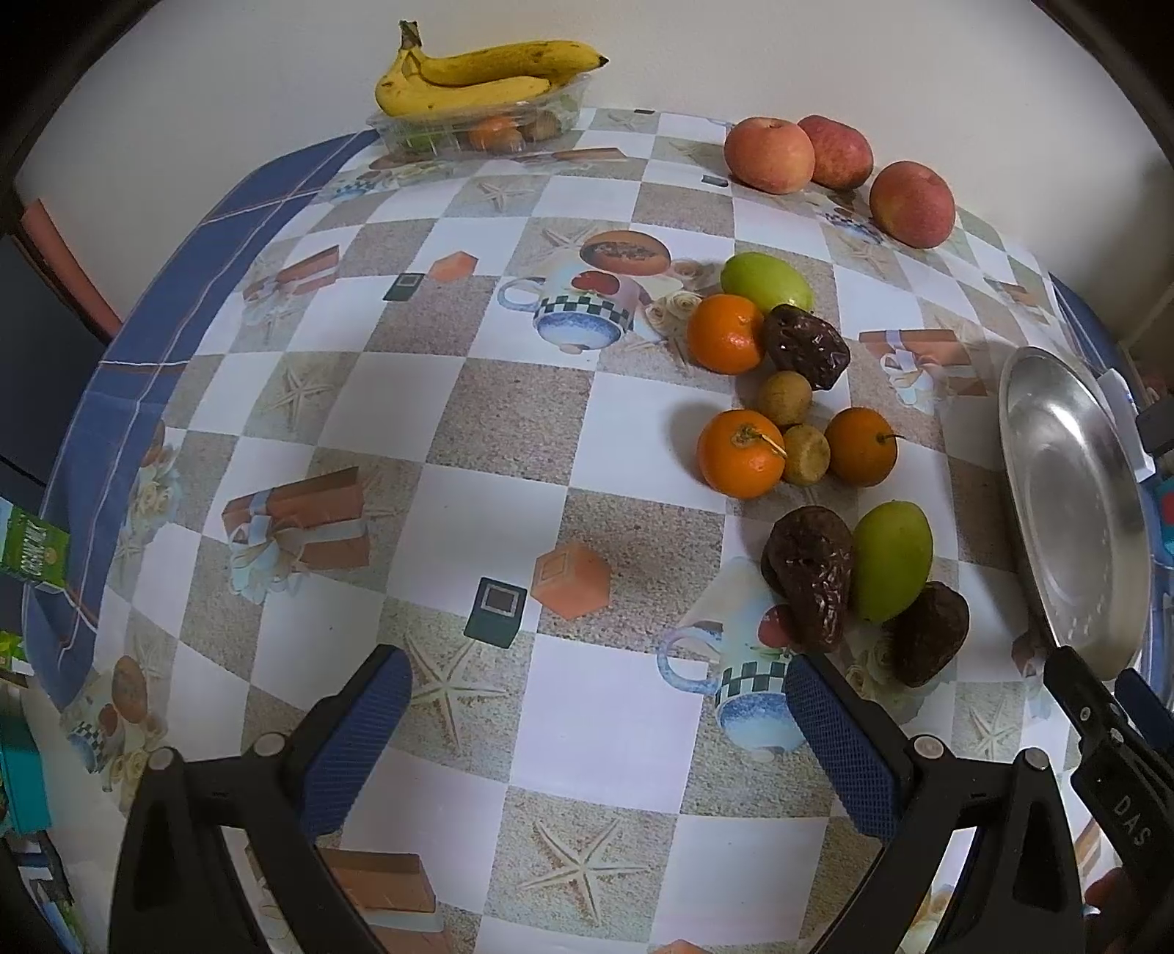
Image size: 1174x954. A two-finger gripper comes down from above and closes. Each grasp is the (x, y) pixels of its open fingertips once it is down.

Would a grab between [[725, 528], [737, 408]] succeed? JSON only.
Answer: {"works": true}

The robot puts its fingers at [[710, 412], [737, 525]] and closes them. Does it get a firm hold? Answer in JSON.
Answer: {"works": true}

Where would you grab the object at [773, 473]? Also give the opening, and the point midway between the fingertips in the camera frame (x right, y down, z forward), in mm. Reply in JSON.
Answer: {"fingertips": [[721, 402], [741, 536]], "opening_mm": 61, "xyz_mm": [57, -21, 178]}

